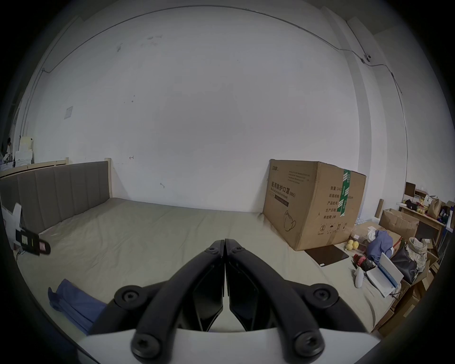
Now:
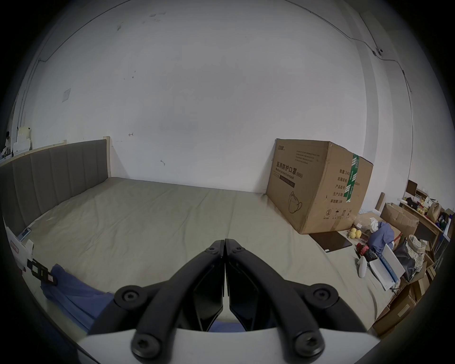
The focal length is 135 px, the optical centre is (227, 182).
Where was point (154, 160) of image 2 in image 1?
[154, 183]
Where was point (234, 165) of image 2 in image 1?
[231, 186]
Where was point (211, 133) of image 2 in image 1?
[208, 157]
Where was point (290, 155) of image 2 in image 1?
[283, 175]
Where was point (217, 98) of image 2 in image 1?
[212, 123]
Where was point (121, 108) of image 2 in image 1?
[122, 131]
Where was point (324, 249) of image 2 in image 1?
[319, 264]
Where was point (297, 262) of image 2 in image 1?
[291, 277]
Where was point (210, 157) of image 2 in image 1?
[207, 180]
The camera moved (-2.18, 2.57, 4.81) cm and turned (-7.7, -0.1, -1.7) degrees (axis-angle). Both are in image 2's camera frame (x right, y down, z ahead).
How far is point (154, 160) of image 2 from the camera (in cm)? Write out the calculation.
In image 1: (154, 183)
Lens distortion: too large to triangulate
Estimated depth ≈ 100.1 cm
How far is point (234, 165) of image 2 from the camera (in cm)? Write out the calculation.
In image 1: (231, 186)
Lens distortion: small
Without the rotation = (231, 186) rotated by (7.7, 0.1, 1.7) degrees = (231, 168)
Shift in x = 231 - 234 = -3 px, too small to triangulate
Estimated depth ≈ 108.4 cm
